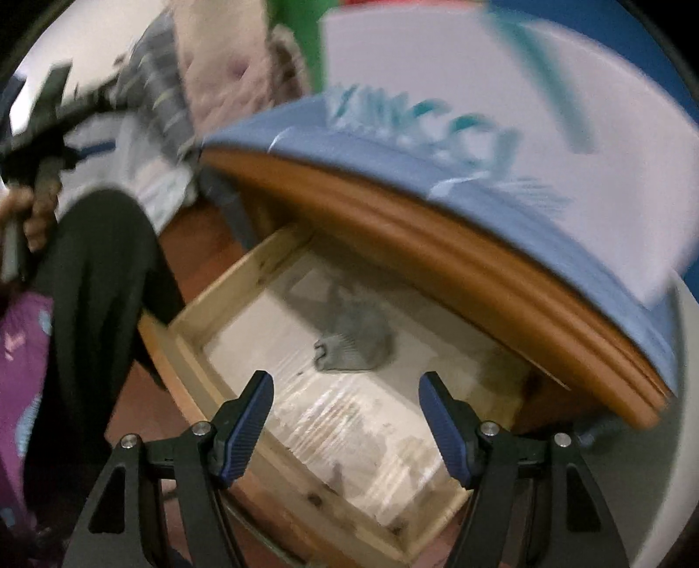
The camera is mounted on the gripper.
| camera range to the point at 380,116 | 0.188 m |
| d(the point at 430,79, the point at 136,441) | 0.247 m |
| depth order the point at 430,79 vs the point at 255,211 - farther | the point at 255,211 |
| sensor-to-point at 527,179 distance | 0.126 m |
